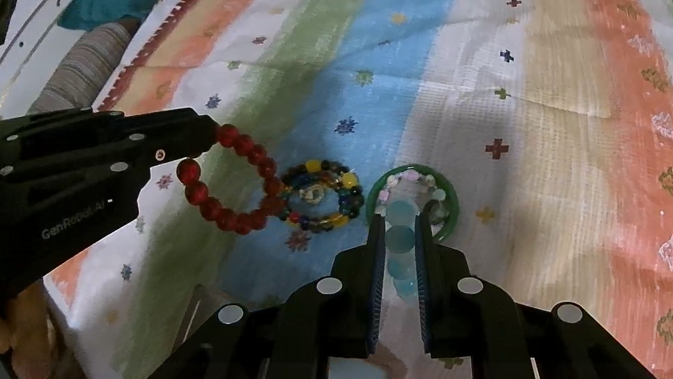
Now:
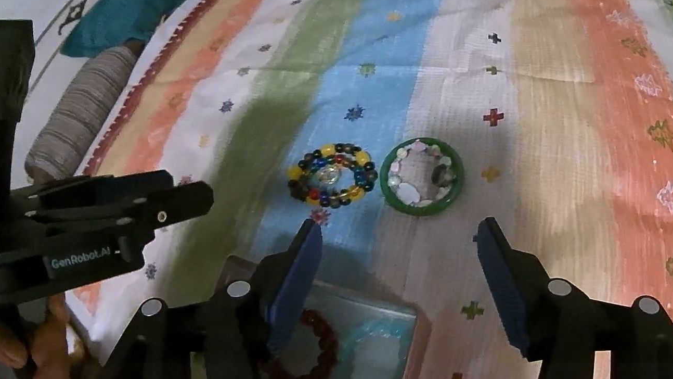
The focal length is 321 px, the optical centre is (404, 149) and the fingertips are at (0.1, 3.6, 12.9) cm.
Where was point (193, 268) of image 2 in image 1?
[166, 279]
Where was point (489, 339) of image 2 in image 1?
out of view
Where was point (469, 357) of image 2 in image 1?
out of view
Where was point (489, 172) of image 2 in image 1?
[484, 212]
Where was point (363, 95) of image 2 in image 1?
[357, 106]
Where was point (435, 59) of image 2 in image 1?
[439, 73]
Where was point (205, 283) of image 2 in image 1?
[177, 300]
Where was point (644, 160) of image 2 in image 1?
[651, 210]
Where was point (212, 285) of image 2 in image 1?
[183, 305]
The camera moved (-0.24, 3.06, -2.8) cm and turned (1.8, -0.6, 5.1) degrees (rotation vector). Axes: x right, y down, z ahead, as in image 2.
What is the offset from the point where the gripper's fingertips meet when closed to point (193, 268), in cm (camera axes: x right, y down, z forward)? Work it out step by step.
In image 1: (166, 279)
Lens distortion: too large to triangulate
Depth ~ 24.9 cm
Right of the camera ~ -20.8 cm
Down from the camera ~ 11.7 cm
From the fingertips = (right, down, depth) - fingertips = (-20.8, 11.7, 24.9) - (0.1, 3.6, 12.9) = (-20.9, 8.1, 12.0) cm
Between the fingers? no
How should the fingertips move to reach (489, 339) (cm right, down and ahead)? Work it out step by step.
In image 1: out of view, so can't triangulate
Depth ~ 19.1 cm
Right of the camera ~ 5.9 cm
Down from the camera ~ 13.4 cm
From the fingertips = (right, down, depth) - fingertips = (5.9, 13.4, 19.1) - (0.1, 3.6, 12.9) = (5.8, 9.8, 6.2) cm
Between the fingers? no
